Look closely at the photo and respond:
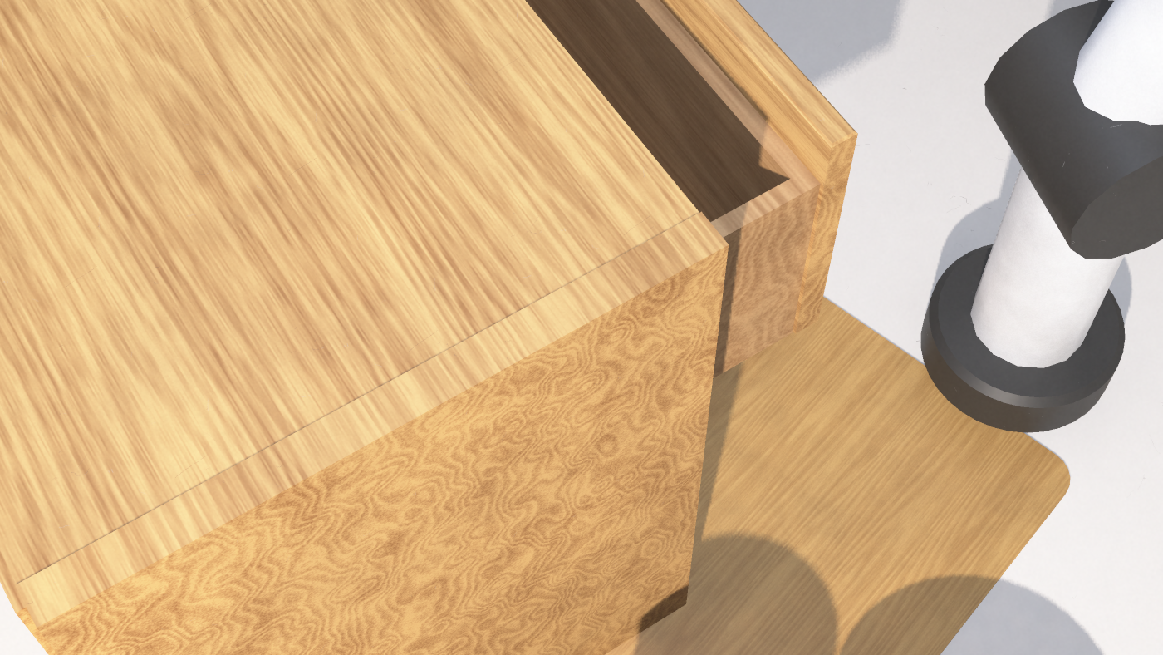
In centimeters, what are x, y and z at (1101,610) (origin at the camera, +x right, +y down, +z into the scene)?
(25.7, 14.0, 84.2)

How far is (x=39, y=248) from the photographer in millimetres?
572

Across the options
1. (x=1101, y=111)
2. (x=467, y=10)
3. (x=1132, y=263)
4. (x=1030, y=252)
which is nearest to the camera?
(x=467, y=10)

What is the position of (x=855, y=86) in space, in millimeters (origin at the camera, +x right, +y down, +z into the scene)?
(162, -142, 1011)

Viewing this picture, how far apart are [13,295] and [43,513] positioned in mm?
82

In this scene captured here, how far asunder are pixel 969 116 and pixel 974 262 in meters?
0.131

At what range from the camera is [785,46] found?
1.028 m

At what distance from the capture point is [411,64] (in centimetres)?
61.1

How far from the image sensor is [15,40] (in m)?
0.618

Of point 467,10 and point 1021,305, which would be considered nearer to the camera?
point 467,10

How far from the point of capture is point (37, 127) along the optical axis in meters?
0.598

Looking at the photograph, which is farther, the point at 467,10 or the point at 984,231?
the point at 984,231

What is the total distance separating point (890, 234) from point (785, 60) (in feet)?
1.120

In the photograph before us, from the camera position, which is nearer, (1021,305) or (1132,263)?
(1021,305)

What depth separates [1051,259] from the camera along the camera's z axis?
2.596 ft

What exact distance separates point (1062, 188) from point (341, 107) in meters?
0.314

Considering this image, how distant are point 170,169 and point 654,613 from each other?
0.353 metres

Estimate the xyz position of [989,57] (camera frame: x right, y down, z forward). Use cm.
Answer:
(24.4, -16.1, 102.2)

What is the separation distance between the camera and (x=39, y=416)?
53.9 centimetres

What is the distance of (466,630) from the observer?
70.2cm

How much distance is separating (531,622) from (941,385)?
28.0cm

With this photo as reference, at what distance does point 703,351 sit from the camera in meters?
0.624

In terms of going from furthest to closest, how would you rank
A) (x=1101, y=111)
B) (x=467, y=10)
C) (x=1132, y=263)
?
(x=1132, y=263)
(x=1101, y=111)
(x=467, y=10)
